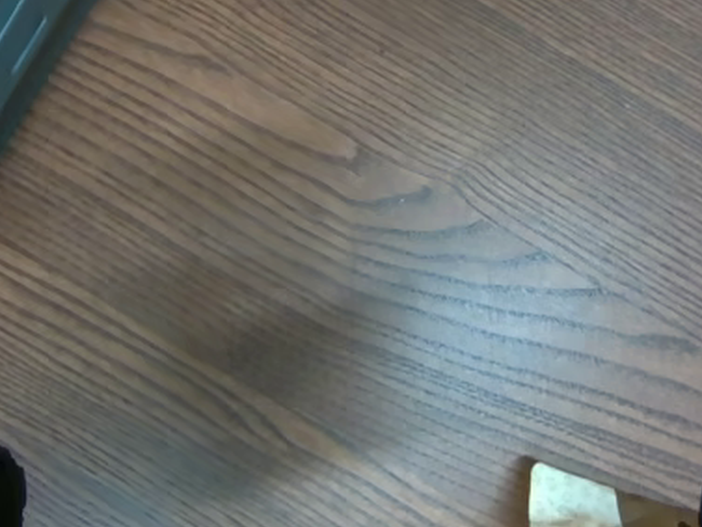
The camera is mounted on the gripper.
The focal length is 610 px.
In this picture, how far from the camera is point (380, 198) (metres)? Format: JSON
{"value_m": 0.286}

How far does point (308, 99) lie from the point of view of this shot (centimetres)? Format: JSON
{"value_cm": 28.7}

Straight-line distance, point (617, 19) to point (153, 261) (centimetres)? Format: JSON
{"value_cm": 25.2}

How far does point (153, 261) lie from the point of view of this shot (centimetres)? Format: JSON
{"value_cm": 28.0}

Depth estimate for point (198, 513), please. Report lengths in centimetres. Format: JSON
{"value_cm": 27.5}

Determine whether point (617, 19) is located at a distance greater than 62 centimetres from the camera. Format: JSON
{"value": false}

